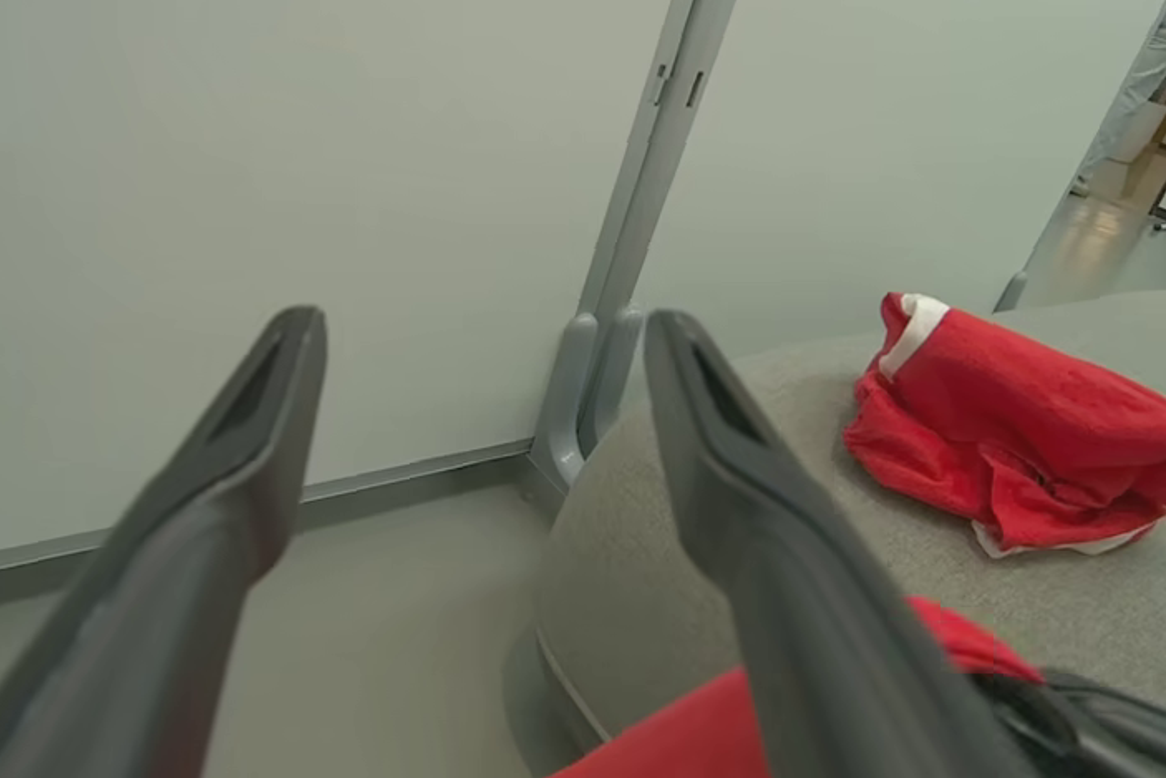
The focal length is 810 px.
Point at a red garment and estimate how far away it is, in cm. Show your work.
Position in the image: (1012, 433)
Endpoints: (1002, 552), (1080, 360)
Apparent size = sqrt((1080 - 1002)**2 + (552 - 360)**2) = 207 px
True size ~ 10.7 cm
Distance from the camera = focal length * true size / apparent size = 810 * 10.7 / 207 = 41.9 cm
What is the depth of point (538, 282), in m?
0.785
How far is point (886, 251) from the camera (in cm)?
110.3
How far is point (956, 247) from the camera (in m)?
1.217
